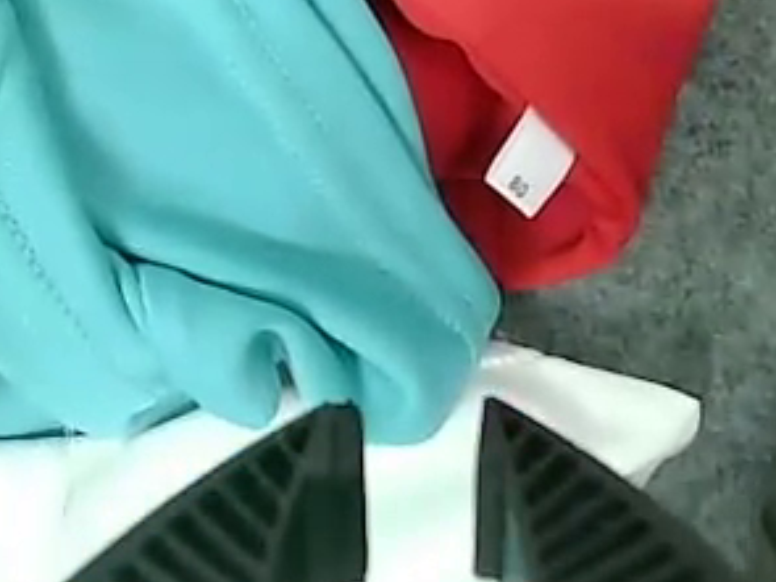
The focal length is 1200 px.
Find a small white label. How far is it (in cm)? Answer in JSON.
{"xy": [530, 169], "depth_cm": 18.4}
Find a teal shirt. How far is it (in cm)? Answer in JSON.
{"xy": [167, 209], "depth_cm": 16.9}
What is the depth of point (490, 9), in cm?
17.0
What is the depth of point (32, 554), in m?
0.198
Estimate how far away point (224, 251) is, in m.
0.170
